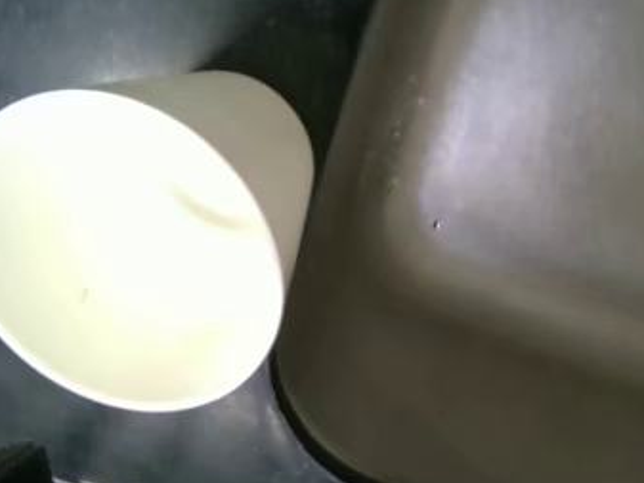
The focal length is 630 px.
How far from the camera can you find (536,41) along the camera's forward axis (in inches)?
7.74

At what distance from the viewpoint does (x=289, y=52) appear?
0.20 meters

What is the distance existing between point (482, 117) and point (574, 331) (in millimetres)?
93

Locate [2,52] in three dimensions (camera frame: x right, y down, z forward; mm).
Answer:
(-105, -62, 214)

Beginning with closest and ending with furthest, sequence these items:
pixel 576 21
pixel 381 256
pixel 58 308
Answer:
pixel 58 308, pixel 576 21, pixel 381 256

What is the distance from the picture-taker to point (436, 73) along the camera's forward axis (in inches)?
8.14

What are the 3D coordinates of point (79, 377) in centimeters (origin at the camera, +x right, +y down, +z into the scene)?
(-5.7, 3.2, 15.0)

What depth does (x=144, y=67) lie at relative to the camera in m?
0.21

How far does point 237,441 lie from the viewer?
0.27m

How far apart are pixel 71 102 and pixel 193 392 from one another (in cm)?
6.8

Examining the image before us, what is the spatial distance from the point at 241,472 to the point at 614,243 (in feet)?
0.61

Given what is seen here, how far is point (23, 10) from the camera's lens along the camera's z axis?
207 mm

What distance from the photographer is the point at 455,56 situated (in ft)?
0.67

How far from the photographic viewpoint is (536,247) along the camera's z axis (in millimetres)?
225

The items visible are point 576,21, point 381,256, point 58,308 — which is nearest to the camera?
point 58,308

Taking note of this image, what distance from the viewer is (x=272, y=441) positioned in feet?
0.88

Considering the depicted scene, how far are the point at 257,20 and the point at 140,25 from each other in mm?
38

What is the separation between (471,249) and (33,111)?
155mm

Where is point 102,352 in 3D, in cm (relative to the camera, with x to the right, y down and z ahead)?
(-5.4, 2.7, 15.5)

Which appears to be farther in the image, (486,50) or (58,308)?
(486,50)

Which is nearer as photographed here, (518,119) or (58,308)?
(58,308)

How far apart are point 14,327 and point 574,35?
0.18m

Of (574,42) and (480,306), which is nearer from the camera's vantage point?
(574,42)
